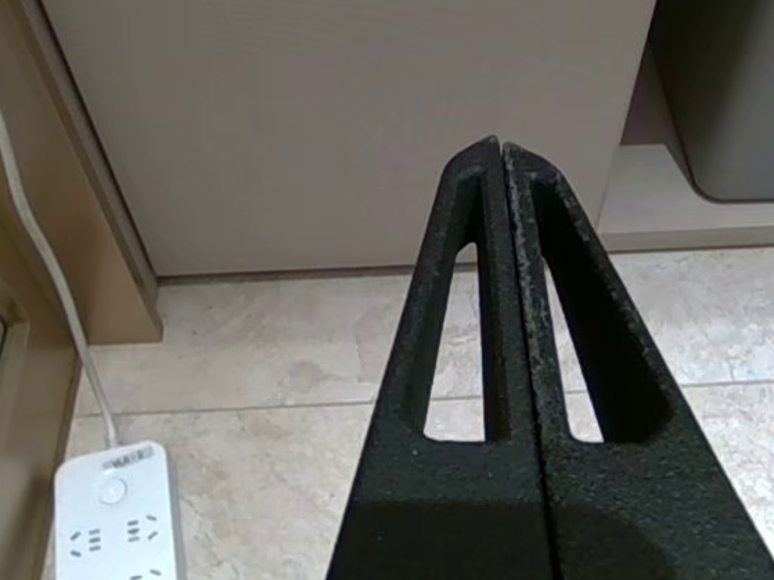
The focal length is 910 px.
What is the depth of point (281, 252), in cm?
81.2
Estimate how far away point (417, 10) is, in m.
0.598
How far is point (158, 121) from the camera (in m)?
0.660
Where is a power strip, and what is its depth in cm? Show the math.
Pixel: (118, 535)
Edge pixels: (56, 559), (180, 557)
Apparent size = √((180 − 56)² + (559 − 557)²) = 124 px
Actual size ≈ 9.5 cm
Depth = focal length × actual size / apparent size = 910 × 9.5 / 124 = 69.7 cm
